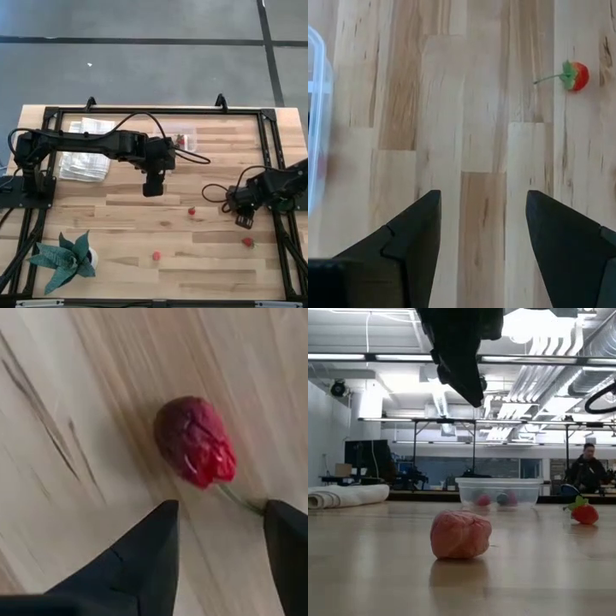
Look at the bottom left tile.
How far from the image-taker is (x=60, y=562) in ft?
0.376

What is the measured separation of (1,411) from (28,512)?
1.14 inches

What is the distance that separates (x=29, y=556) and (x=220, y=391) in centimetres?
7.3

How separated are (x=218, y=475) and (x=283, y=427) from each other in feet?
0.066

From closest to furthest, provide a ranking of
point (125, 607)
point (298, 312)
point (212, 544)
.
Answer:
point (125, 607), point (298, 312), point (212, 544)

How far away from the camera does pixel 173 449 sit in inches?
3.70

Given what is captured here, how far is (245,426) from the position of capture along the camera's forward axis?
3.62 inches

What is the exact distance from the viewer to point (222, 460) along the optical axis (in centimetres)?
9.3

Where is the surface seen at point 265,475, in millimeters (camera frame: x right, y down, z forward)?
(28, 3, 95)

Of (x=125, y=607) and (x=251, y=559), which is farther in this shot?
(x=251, y=559)

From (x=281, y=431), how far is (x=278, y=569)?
0.034m

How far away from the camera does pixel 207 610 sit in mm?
110

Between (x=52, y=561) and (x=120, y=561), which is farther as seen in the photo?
(x=52, y=561)

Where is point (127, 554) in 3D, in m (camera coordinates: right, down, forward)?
(-0.005, 0.017, 0.072)

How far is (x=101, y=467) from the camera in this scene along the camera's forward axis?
0.335 feet

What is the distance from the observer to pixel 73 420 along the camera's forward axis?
100 mm

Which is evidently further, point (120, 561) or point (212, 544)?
point (212, 544)

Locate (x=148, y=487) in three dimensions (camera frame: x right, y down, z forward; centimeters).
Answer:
(-0.1, 0.7, 10.2)

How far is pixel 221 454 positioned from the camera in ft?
0.304

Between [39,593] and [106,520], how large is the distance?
3.8 centimetres

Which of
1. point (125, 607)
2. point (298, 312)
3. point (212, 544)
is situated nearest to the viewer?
point (125, 607)

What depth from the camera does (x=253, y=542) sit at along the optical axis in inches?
4.05

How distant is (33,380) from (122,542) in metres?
0.048
